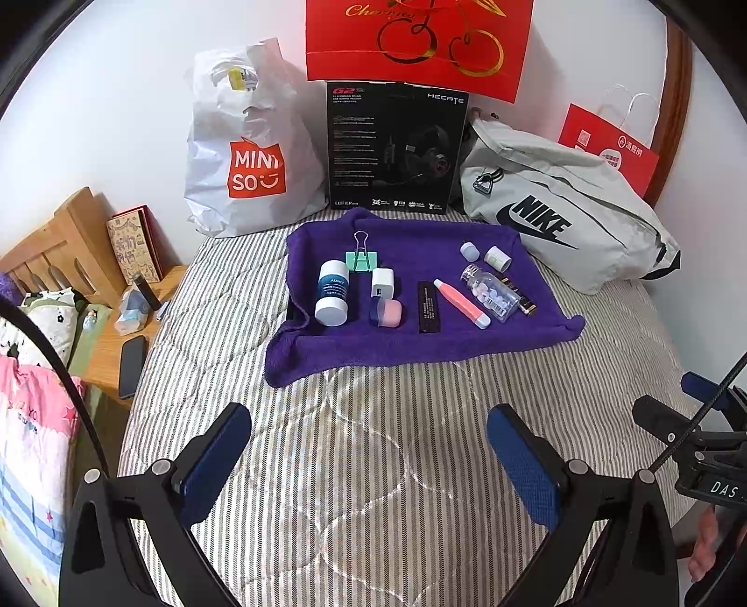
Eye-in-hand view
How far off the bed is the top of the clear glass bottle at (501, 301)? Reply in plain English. It reaches 1.7 inches.
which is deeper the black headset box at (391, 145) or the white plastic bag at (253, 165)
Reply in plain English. It's the black headset box.
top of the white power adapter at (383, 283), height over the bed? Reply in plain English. Its top is 1.3 inches up.
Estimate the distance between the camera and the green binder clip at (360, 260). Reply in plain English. I'd say 14.7 inches.
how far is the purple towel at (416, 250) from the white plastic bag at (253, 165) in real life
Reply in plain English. The distance is about 10.4 inches.
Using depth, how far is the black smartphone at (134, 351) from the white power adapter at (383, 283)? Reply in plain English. The distance is about 22.0 inches.
